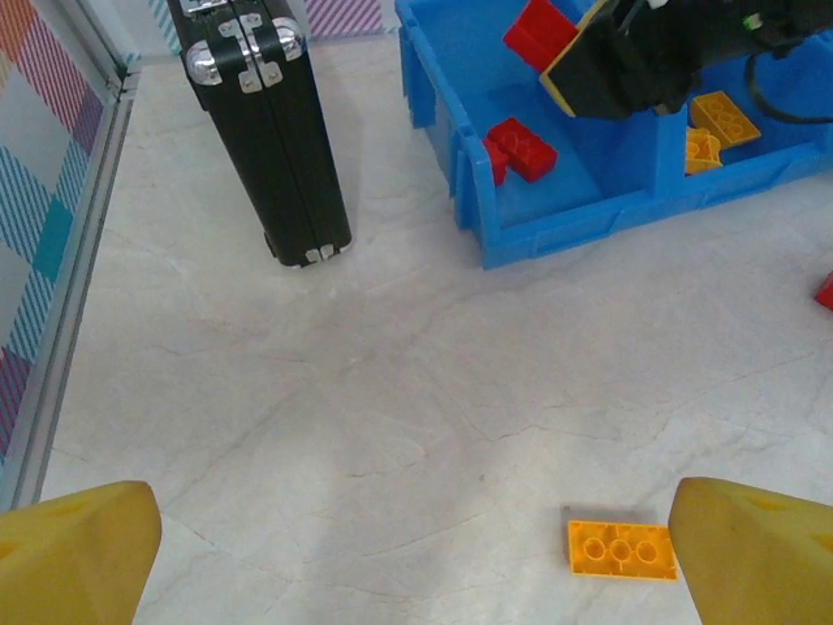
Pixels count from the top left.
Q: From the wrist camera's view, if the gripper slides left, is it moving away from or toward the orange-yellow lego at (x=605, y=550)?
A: Away from.
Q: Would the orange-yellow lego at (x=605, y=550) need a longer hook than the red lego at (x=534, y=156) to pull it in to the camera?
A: No.
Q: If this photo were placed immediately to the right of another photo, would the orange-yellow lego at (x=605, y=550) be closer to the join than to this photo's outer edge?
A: No.
